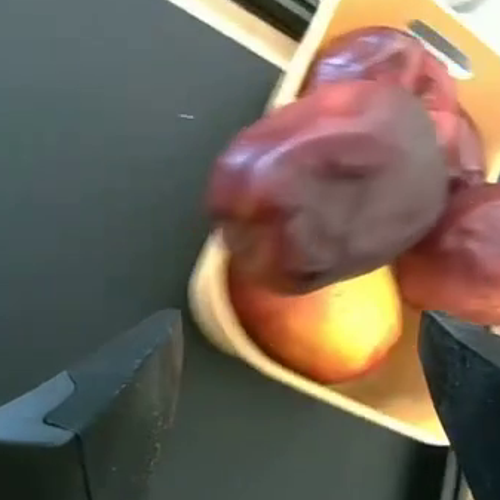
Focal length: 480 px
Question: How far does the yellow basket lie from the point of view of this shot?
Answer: 9.4 inches

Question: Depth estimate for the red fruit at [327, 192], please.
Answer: 6.9 inches

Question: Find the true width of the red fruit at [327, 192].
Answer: 2.8 inches

